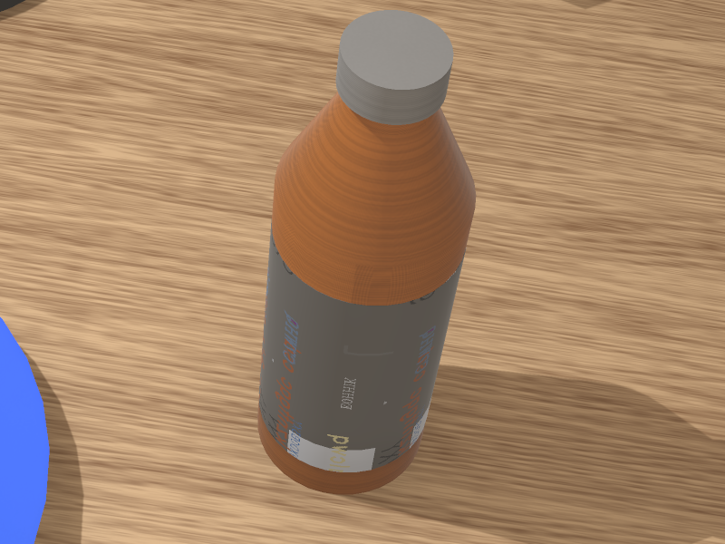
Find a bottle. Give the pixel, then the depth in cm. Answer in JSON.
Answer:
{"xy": [364, 262], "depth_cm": 42.6}

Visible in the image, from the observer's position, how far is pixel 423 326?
0.46 m

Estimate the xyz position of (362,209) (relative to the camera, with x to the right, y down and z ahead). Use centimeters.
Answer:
(0.0, -1.7, 41.9)

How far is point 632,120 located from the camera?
2.133ft

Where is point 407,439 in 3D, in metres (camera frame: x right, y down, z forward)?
(0.015, 0.056, 0.513)

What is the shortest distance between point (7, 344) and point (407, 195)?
176 millimetres

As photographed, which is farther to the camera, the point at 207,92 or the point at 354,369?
the point at 207,92

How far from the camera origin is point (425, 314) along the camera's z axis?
45.3 cm

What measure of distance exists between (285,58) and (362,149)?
251 mm

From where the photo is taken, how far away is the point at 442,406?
0.55 metres

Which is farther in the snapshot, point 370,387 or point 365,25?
point 370,387

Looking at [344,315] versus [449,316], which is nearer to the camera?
[344,315]

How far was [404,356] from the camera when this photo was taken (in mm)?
466

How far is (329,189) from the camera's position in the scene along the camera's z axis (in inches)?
16.55

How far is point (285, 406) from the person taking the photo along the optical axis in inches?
19.61

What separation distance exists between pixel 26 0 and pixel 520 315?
0.26 m

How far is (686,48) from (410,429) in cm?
26.2

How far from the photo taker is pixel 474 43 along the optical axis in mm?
670
